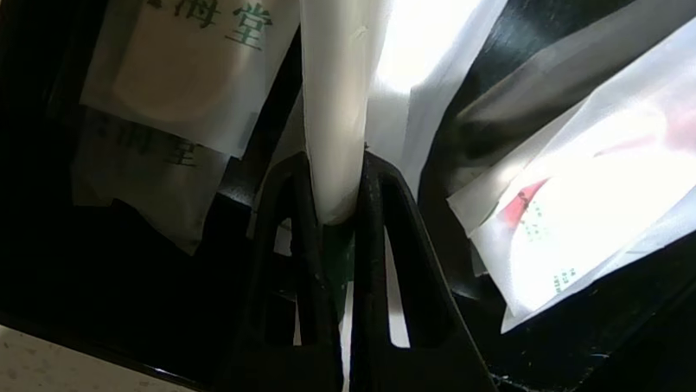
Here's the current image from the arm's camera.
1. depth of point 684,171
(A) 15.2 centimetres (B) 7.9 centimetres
A
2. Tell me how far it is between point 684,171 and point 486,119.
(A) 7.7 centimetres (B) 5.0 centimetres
B
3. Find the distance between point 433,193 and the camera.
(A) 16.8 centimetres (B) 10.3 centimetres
A
